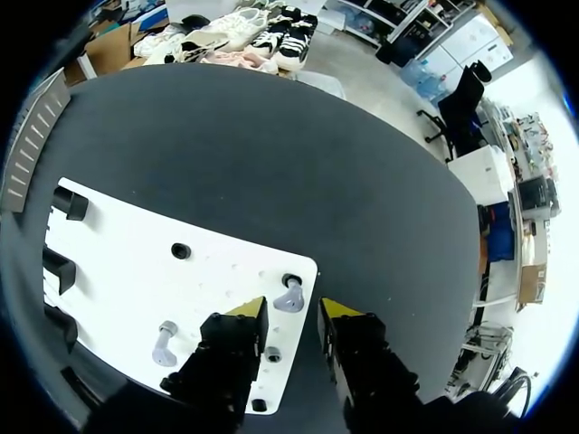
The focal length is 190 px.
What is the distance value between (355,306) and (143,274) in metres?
0.18

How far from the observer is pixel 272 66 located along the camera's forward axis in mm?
366

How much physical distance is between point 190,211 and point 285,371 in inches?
5.90

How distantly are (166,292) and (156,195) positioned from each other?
0.250 feet

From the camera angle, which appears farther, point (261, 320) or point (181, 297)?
point (181, 297)

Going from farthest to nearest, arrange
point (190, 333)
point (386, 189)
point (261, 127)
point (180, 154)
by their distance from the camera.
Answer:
1. point (386, 189)
2. point (261, 127)
3. point (180, 154)
4. point (190, 333)

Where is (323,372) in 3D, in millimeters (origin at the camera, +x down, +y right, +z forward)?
(137, 28, 139)

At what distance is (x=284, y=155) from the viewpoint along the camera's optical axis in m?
0.16

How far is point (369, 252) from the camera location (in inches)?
6.58

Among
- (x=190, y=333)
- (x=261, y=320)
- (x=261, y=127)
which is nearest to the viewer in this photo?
(x=261, y=320)

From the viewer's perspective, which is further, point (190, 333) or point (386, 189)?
point (386, 189)

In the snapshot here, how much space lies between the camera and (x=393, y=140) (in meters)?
0.20

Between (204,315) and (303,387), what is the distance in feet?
0.38

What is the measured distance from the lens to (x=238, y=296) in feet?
0.41

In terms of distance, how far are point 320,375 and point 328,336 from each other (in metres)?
0.10

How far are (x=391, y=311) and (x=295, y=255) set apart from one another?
0.12 metres

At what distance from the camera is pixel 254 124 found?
154 millimetres

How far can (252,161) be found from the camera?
0.15 meters

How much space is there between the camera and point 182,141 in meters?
0.13

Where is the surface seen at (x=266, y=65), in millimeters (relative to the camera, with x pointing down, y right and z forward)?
(-413, -69, 355)

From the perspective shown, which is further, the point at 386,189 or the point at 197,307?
the point at 386,189

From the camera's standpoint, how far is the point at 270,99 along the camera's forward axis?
0.533ft

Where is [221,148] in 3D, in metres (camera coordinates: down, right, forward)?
(-0.066, -0.061, 0.143)
